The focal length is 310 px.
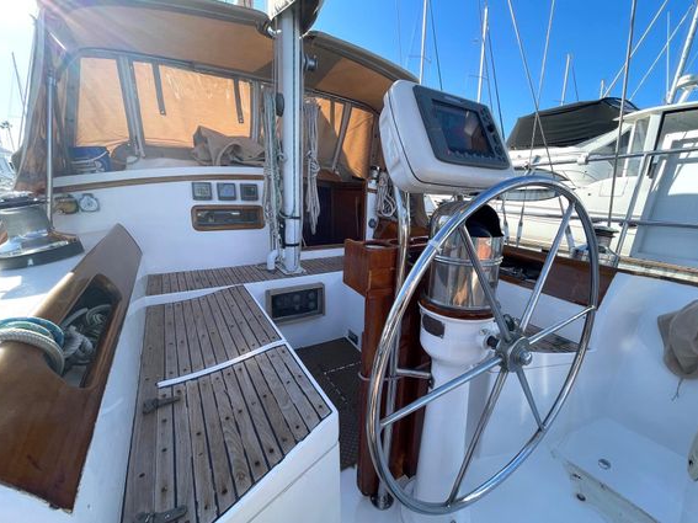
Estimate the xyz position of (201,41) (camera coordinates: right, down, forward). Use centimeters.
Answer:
(-116, -174, 248)

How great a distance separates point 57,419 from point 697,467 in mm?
1940

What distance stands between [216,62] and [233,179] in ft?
3.46

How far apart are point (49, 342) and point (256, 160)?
106 inches

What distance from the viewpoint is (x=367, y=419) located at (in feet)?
2.08

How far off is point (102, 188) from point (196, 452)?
228 cm

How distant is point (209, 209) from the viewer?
2754mm

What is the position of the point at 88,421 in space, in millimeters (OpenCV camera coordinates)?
(-544, 335, 662)

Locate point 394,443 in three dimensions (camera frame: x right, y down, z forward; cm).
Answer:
(18, 73, 123)

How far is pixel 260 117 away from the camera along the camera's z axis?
3.28 meters

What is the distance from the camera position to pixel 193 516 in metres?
0.76

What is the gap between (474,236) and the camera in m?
0.78

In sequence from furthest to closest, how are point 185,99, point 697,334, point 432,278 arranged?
point 185,99
point 697,334
point 432,278

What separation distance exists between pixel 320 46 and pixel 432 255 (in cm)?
270

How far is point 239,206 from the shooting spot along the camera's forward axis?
9.35 feet

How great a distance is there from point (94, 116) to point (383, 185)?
267 cm

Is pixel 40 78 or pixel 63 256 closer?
pixel 63 256

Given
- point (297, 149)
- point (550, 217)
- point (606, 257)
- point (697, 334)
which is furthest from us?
point (550, 217)

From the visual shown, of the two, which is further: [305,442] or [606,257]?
[606,257]

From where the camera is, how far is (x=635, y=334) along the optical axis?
1.53 metres

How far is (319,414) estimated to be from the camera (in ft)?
3.43

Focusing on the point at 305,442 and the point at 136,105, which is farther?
the point at 136,105

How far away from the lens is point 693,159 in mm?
3370
